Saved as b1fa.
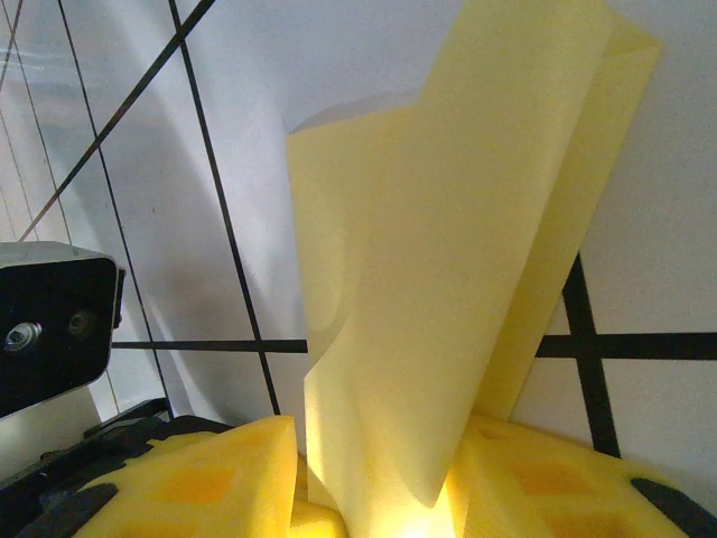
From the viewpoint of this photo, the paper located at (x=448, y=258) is 3.0 inches away.
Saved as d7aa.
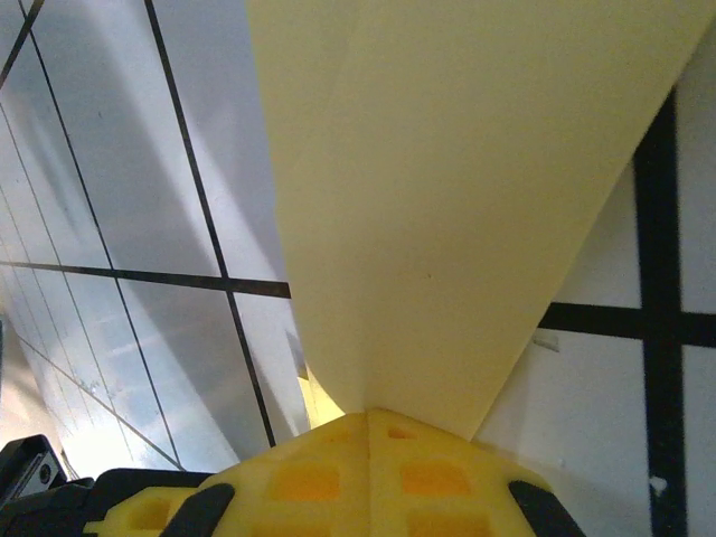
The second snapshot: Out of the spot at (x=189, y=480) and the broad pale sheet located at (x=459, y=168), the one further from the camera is the spot at (x=189, y=480).
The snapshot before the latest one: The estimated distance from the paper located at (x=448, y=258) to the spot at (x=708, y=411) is 1.7 inches.
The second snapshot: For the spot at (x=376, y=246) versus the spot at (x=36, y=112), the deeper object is the spot at (x=36, y=112).
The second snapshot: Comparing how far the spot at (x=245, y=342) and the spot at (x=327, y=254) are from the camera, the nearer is the spot at (x=327, y=254).
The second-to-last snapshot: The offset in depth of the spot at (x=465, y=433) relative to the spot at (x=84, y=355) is -2.4 inches.
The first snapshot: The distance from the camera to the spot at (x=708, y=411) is 2.4 inches.
